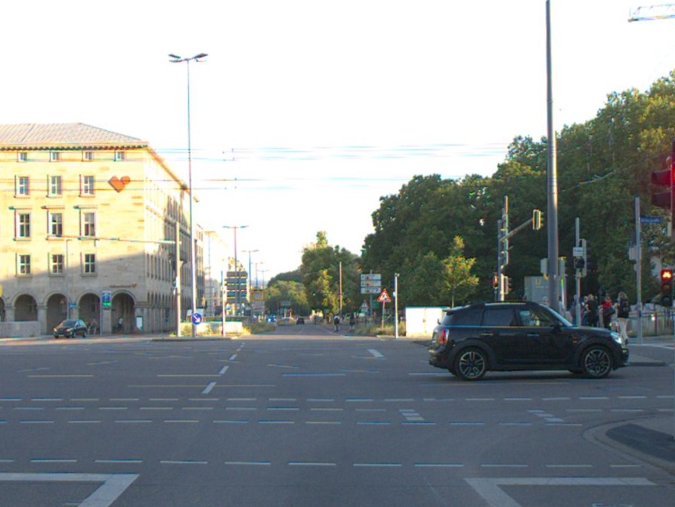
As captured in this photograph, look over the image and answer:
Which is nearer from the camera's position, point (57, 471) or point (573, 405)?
point (57, 471)

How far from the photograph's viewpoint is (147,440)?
1508 centimetres

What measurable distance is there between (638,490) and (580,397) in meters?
10.6

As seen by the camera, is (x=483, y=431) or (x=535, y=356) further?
(x=535, y=356)

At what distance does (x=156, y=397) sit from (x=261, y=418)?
4.93m

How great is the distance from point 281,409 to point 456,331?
7.20 metres

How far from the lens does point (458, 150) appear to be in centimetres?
4235

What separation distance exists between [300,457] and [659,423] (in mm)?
6362

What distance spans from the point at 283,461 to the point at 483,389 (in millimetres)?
10923

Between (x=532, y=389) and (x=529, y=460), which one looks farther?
(x=532, y=389)

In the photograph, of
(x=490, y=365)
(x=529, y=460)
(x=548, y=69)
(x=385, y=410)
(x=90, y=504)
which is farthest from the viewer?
(x=548, y=69)

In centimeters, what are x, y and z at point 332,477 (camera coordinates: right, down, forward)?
(-5, 211, 1196)

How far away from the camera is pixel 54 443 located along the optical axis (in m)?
14.7

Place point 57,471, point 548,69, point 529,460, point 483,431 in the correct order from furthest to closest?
point 548,69 > point 483,431 > point 529,460 > point 57,471

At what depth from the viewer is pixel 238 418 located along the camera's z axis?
1781 cm

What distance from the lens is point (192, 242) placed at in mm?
64737

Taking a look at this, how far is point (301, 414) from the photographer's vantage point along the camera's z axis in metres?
18.5

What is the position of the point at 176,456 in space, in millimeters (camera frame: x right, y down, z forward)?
(-1797, 2154, 13505)

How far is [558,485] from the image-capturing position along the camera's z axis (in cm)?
1144

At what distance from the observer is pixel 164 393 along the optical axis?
2299cm

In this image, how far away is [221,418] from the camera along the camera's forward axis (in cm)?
1776

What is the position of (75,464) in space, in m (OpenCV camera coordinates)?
(-2.77, 2.12, 12.75)

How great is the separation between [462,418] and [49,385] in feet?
34.2
